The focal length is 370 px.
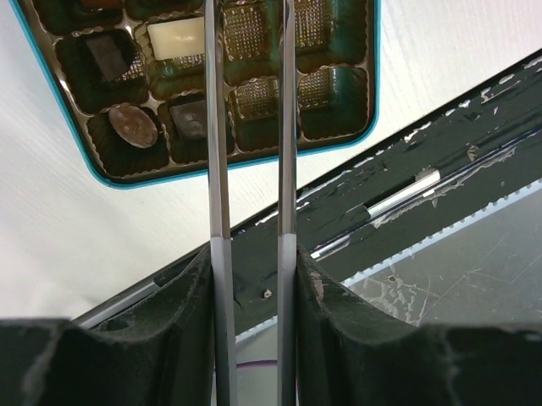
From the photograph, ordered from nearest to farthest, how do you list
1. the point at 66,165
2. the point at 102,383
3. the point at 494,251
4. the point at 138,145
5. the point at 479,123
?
the point at 102,383, the point at 138,145, the point at 66,165, the point at 479,123, the point at 494,251

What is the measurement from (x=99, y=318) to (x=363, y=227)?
0.922ft

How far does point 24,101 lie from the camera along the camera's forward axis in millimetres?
248

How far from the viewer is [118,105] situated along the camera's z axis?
22.0 centimetres

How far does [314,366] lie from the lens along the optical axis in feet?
0.224

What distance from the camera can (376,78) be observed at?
215 mm

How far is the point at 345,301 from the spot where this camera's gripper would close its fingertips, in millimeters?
66

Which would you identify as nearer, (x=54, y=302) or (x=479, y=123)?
(x=479, y=123)

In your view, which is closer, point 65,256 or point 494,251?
point 65,256

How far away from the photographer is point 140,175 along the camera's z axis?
235mm

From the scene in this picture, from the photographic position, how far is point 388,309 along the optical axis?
416 millimetres

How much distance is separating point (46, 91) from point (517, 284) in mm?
500

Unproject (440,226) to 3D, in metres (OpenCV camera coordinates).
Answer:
(0.164, 0.022, 0.357)

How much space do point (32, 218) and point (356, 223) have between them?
283 millimetres

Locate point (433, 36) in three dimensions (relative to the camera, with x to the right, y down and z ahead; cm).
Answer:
(11.5, -11.9, 26.3)

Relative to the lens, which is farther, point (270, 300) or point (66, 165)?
point (270, 300)

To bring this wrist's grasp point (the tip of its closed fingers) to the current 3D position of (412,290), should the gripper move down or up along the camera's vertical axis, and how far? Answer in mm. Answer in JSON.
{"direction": "down", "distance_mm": 77}

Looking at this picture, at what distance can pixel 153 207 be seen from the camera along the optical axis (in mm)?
308

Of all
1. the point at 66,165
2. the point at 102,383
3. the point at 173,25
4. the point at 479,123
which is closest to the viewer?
the point at 102,383

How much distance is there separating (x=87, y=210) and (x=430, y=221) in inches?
12.19

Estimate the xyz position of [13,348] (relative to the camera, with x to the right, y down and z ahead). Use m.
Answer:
(-0.023, 0.013, 0.032)

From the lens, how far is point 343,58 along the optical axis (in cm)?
22.5

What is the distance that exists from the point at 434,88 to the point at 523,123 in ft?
0.302

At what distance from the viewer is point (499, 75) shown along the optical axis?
28.6 cm

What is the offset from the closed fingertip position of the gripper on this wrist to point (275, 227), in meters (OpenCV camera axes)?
(0.010, 0.003, 0.186)

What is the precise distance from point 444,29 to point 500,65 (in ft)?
0.194

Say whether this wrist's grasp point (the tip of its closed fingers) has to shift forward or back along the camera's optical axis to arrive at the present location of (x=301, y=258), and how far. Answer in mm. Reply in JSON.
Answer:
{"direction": "back", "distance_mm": 28}
